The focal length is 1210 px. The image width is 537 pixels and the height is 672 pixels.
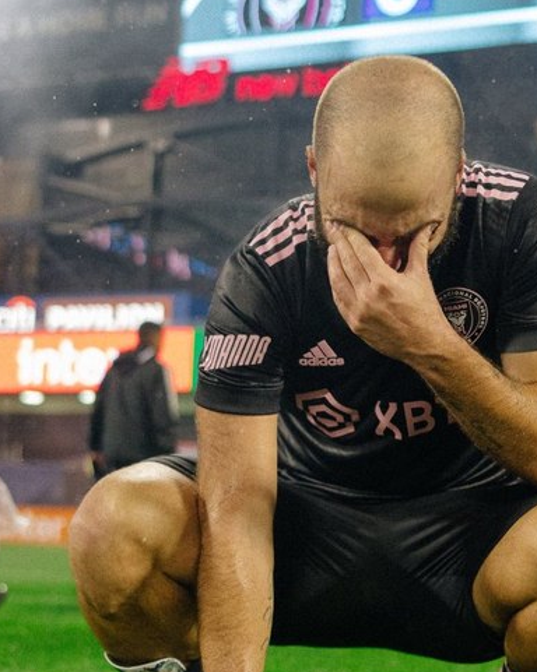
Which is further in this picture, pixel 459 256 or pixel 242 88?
pixel 242 88

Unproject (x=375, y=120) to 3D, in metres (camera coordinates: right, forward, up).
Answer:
(0.13, 1.45, 0.26)

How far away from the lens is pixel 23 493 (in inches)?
673

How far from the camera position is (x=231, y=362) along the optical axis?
169cm

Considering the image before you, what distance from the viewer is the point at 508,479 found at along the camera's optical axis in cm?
183

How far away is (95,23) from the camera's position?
25.1 metres

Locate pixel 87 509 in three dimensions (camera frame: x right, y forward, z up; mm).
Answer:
(-255, 1710, -245)

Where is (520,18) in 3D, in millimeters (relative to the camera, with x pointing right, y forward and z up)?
(3602, 17232, 4523)

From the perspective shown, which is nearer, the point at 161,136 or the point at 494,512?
the point at 494,512

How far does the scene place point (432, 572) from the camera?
175cm

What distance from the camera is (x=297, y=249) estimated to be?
1.76 meters

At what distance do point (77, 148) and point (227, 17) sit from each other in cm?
885

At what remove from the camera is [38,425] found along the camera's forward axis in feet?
74.5

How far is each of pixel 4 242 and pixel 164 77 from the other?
4593 mm

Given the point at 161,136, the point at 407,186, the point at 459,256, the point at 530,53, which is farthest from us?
the point at 161,136

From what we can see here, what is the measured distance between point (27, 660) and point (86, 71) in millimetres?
22245

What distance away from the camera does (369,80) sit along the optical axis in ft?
4.91

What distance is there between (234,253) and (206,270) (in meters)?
23.9

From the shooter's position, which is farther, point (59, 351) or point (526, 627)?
point (59, 351)

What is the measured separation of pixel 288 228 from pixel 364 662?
2.69 m

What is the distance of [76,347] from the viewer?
66.9 feet

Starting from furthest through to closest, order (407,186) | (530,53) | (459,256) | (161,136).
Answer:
(161,136) > (530,53) > (459,256) > (407,186)

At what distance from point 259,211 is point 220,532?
21.3 meters
